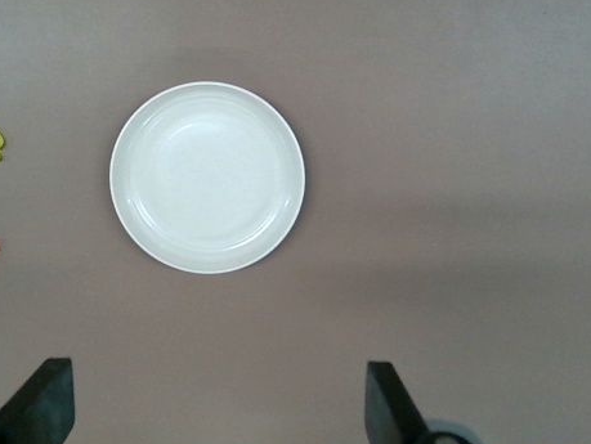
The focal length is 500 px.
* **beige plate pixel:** 209,176
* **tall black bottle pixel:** No tall black bottle in view.
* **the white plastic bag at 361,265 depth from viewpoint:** No white plastic bag visible.
